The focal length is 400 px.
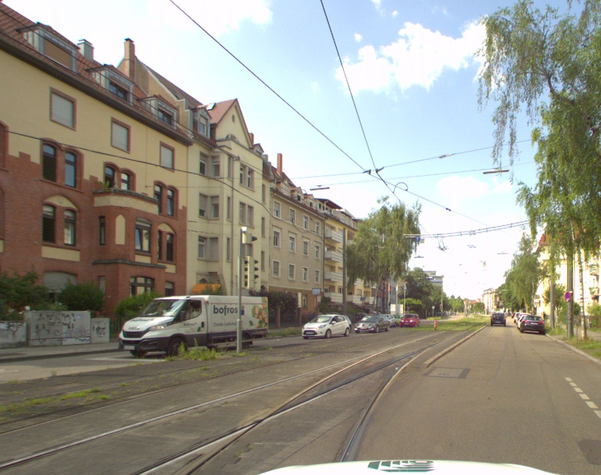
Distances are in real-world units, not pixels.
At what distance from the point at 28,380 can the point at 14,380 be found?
0.95 m

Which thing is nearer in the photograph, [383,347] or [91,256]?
[383,347]

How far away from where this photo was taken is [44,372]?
11.8 metres

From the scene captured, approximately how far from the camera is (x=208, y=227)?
36.6 m

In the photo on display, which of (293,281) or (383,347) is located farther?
(293,281)

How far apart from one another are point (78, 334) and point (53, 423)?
14.9 meters

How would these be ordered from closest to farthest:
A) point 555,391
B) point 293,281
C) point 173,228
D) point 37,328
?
point 555,391
point 37,328
point 173,228
point 293,281

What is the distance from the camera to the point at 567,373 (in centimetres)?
872

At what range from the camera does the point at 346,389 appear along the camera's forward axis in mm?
7366

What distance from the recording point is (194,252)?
35083 millimetres

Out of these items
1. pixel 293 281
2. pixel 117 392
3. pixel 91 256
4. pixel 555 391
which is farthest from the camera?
pixel 293 281

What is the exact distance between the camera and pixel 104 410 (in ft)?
21.5

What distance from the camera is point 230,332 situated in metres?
17.0

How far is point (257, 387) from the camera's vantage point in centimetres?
810

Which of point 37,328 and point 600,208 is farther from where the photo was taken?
point 37,328

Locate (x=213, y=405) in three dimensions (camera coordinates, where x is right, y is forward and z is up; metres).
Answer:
(-1.36, 6.62, -2.67)

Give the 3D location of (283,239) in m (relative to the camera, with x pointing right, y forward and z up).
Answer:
(-1.38, 47.12, -0.39)

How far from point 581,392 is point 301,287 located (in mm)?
43526

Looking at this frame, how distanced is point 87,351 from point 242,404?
43.6 ft

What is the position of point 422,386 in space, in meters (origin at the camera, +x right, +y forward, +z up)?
(2.46, 7.50, -2.95)

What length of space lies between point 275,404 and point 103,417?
2.34 m

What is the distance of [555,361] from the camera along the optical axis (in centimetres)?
1079

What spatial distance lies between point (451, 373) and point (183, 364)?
7433 millimetres
